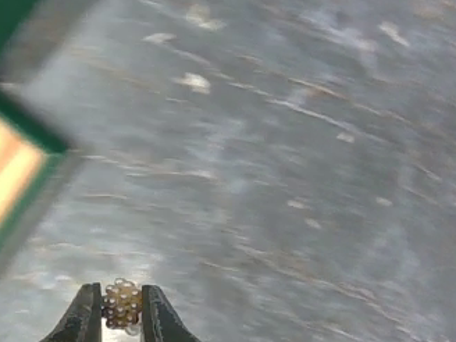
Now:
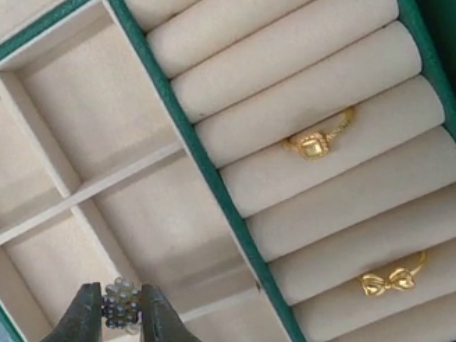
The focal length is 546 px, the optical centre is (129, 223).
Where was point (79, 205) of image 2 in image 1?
out of view
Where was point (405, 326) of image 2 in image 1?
out of view
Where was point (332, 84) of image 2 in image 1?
out of view
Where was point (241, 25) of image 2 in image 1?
out of view
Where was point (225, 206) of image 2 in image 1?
out of view
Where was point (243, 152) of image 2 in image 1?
out of view
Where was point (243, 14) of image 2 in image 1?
out of view
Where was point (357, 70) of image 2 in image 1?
out of view
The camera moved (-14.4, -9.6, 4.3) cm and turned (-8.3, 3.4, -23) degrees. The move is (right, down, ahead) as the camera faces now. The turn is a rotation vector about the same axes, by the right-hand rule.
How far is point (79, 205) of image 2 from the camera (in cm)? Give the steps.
In image 1: out of view, so can't triangulate
Depth ≈ 17.5 cm
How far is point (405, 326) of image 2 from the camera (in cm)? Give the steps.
In image 1: out of view, so can't triangulate
Depth ≈ 16.8 cm
